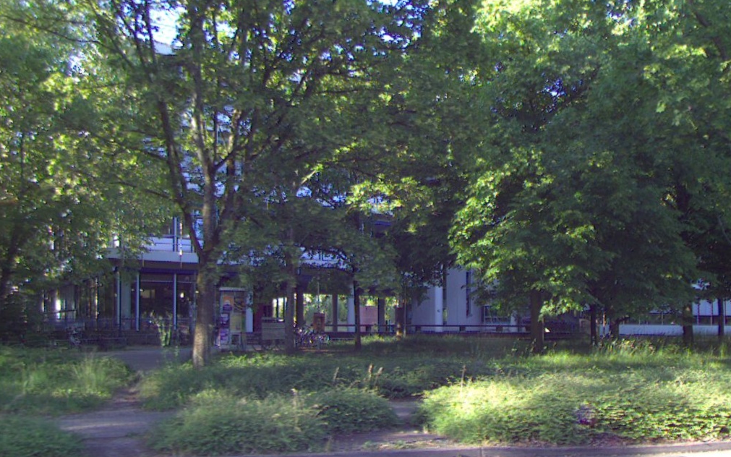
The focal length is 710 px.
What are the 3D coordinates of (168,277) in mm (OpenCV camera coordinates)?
(-14521, 3481, 51986)

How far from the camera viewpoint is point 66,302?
57533mm

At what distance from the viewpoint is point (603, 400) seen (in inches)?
390

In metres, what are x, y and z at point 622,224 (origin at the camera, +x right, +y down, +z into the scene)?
(7.90, -0.09, 22.35)

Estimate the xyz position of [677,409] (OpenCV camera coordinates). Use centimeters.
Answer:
(444, 248, 1009)

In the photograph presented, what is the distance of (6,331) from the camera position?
35.8 meters

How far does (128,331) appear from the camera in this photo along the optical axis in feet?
127

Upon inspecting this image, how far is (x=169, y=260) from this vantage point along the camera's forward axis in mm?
45661

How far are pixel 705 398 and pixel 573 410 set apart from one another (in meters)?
2.14

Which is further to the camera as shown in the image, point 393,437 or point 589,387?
point 589,387

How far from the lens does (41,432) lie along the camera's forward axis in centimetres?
826

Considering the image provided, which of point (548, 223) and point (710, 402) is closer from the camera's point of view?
point (710, 402)

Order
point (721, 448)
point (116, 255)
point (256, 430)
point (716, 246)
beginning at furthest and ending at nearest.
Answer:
1. point (116, 255)
2. point (716, 246)
3. point (721, 448)
4. point (256, 430)

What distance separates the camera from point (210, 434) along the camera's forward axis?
8.55 meters

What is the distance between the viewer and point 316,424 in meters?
9.59

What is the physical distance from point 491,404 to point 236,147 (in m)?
9.15

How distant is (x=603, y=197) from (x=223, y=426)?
14970 mm

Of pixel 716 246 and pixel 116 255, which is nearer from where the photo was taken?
pixel 716 246

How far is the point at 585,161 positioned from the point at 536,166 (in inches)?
53.6

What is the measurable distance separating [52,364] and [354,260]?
768cm

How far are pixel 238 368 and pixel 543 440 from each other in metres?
6.81

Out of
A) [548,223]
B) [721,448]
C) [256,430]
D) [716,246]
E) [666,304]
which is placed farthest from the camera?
[716,246]

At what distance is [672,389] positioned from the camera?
10.5 m
